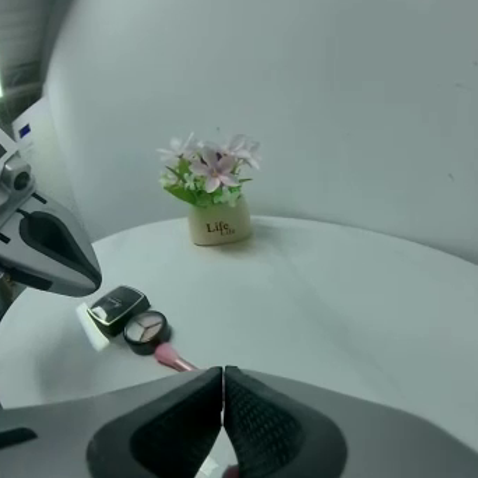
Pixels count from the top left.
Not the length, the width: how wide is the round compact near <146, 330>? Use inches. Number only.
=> 1.8
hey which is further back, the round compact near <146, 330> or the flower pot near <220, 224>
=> flower pot
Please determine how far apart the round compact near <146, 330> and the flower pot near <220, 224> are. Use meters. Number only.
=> 0.229
